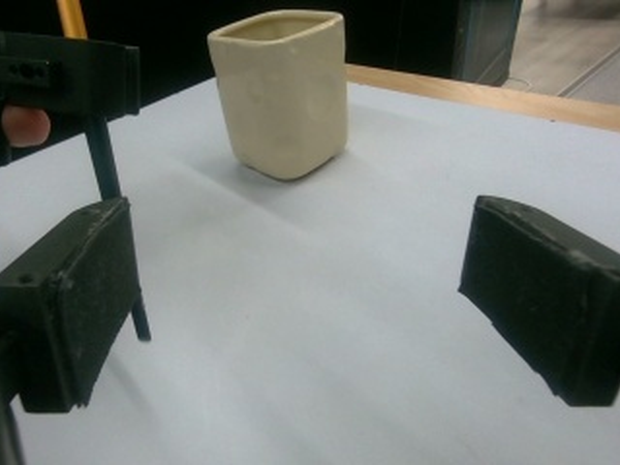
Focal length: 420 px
<question>Of the spot at <475, 186> and the spot at <123, 409>, which one is farther from the camera?</question>
<answer>spot at <475, 186></answer>
<question>Find the depth of the spot at <74, 183>. [centimetres]</question>
<answer>37.4</answer>
<question>Is the distance from the camera to the spot at <221, 198> smaller than the distance from the camera to the spot at <477, 365>?</question>
<answer>no</answer>
<question>Camera distance of the spot at <382, 216>? [centimetres]</question>
<answer>29.3</answer>
<question>How far off is the spot at <376, 252> from whoever took this picture? [centimetres]</question>
<answer>26.5</answer>
